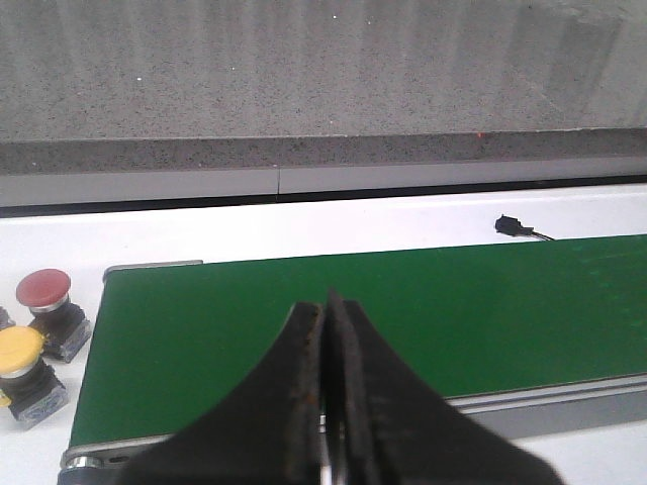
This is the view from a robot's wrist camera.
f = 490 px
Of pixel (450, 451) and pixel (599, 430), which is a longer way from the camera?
pixel (599, 430)
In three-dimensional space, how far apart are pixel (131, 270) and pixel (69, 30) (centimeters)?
~50.9 cm
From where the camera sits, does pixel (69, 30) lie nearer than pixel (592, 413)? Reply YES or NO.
NO
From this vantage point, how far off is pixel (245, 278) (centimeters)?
Maybe 41.4 cm.
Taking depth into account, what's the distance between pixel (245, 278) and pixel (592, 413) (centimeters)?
Roughly 29.2 cm.
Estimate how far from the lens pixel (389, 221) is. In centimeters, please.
About 59.7 cm.
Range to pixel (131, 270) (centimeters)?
The camera is 41.1 cm from pixel (131, 270).
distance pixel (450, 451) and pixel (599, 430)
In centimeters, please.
My estimate is 42.5 cm.
